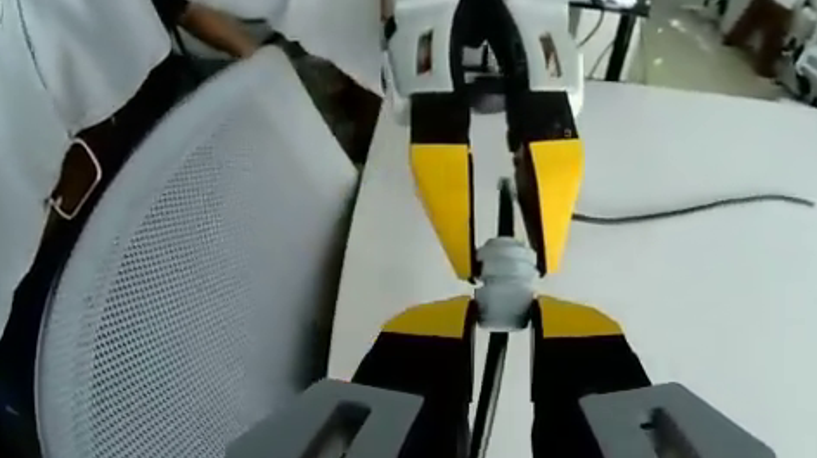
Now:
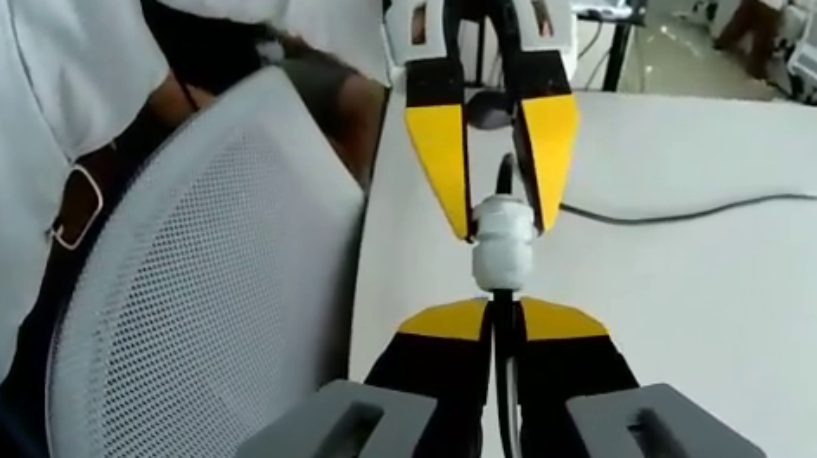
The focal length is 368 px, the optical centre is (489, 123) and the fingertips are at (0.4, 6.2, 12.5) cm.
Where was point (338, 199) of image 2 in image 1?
[330, 178]
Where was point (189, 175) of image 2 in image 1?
[184, 152]
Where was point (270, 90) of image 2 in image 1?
[268, 69]
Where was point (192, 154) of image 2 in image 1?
[188, 132]
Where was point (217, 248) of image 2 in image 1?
[209, 225]
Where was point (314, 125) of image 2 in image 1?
[309, 102]
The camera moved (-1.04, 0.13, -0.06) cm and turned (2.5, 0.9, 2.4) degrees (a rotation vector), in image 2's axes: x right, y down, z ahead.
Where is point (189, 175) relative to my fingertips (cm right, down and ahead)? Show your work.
Same point in image 1: (184, 152)
Lens distortion: too large to triangulate
Estimated depth: about 18.3 cm
Right of the camera: about -20.0 cm
Down from the camera: about 3.5 cm
Offset = (right, down, depth) - fingertips = (-20.0, 3.5, 18.3) - (0.4, 6.2, 12.5) = (-20.4, -2.7, 5.8) cm
Between the fingers? no
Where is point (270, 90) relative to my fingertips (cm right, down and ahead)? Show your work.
Same point in image 1: (268, 69)
Lens distortion: too large to triangulate
Estimated depth: about 26.1 cm
Right of the camera: about -17.8 cm
Down from the camera: about -2.7 cm
Offset = (right, down, depth) - fingertips = (-17.8, -2.7, 26.1) - (0.4, 6.2, 12.5) = (-18.2, -8.9, 13.6) cm
Between the fingers? no
